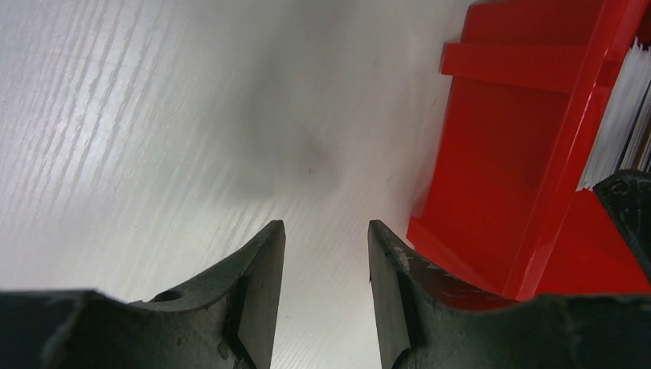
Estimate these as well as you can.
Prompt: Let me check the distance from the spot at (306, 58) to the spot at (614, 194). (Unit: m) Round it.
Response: About 0.12 m apart.

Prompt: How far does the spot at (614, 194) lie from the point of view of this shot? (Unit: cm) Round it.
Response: 11 cm or so.

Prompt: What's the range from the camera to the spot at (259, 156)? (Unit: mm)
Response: 158 mm from the camera.

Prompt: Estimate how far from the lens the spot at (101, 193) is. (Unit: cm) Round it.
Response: Approximately 14 cm.

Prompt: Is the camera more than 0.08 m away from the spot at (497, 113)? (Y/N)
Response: Y

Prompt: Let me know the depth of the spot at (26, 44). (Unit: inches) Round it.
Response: The spot at (26, 44) sits about 5 in away.

